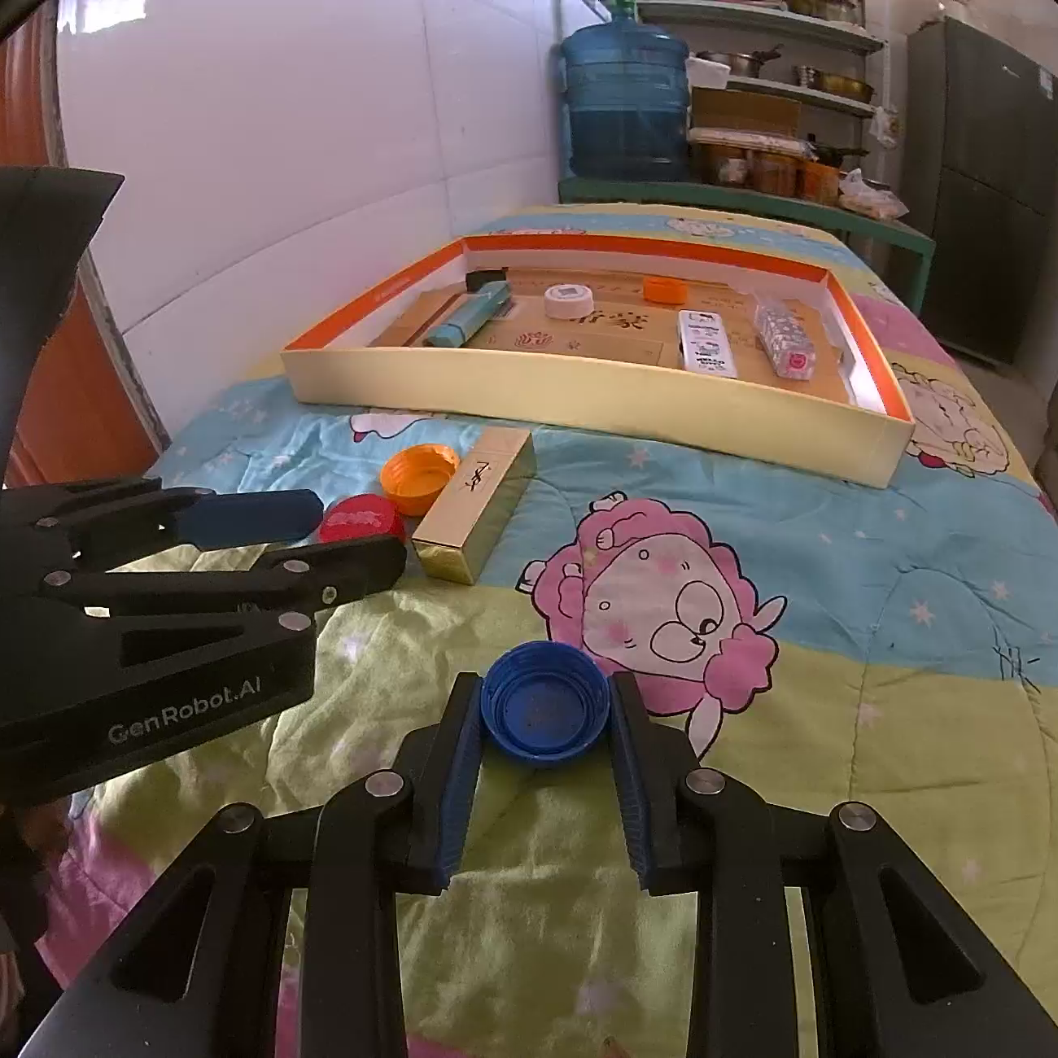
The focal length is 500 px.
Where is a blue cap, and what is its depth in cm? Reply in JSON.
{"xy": [542, 696], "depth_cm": 11.8}
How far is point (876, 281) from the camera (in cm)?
39.4
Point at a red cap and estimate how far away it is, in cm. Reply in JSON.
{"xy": [356, 516], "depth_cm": 16.0}
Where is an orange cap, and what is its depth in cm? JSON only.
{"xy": [416, 475], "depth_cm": 18.2}
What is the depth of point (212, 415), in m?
0.255
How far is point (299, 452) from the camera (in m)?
0.209
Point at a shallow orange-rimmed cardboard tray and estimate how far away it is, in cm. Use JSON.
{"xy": [859, 442], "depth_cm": 16.3}
